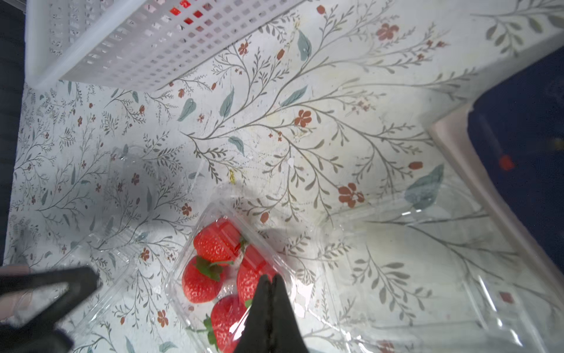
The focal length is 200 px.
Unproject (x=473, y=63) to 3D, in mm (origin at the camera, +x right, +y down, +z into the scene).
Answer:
(139, -70, 136)

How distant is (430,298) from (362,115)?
132mm

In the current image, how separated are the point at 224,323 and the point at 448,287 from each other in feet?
0.54

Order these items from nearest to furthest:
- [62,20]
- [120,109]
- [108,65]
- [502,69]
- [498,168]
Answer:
[498,168], [502,69], [108,65], [62,20], [120,109]

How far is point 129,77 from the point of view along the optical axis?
0.22 m

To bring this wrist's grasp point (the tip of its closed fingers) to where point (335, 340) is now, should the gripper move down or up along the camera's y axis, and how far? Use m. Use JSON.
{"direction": "down", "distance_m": 0.073}

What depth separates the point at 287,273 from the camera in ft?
0.57

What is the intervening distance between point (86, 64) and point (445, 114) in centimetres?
29.6

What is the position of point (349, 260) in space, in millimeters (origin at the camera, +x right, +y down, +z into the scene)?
(61, 65, 157)

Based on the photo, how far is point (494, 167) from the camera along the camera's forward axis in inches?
4.26

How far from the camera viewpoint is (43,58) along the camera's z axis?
193 mm

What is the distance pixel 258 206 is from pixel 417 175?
0.438ft

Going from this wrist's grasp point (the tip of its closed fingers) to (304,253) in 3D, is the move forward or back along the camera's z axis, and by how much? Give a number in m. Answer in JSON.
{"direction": "forward", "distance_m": 0.077}

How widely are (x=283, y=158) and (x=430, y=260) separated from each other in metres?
0.13

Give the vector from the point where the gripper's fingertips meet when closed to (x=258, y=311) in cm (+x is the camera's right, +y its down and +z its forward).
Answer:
(-0.6, -0.5, -2.4)

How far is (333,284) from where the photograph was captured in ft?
0.53

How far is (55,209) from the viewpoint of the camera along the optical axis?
366 mm

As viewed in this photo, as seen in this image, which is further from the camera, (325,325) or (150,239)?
(150,239)

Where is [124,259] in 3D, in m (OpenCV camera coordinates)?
(-0.204, 0.110, 0.271)

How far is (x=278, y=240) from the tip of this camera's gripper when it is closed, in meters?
0.09

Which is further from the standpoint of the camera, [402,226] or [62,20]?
[62,20]

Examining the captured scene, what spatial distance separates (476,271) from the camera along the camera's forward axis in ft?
0.41

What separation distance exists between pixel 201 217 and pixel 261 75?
157 mm

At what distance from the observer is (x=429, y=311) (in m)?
0.13

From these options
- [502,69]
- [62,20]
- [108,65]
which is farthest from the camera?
[62,20]

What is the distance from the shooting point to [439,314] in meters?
0.13
